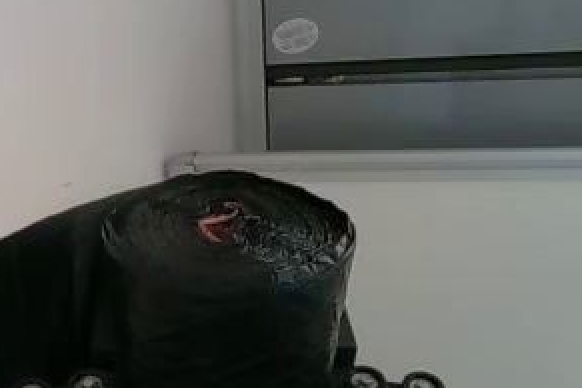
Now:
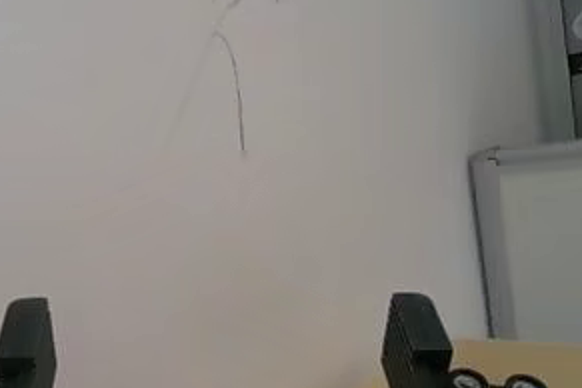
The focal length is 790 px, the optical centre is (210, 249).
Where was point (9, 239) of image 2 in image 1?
out of view
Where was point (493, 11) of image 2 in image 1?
[197, 8]
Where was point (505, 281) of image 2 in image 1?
hidden
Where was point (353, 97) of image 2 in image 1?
[43, 72]
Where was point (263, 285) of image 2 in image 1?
out of view
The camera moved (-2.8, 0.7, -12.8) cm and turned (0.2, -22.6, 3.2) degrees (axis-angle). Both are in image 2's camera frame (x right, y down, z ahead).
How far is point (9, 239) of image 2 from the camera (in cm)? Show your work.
Same point in image 1: out of view, so can't triangulate
Depth by eye ≈ 51.2 cm
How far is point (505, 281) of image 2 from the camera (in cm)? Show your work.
Same point in image 1: hidden, so can't triangulate
Depth by eye ≈ 109.6 cm
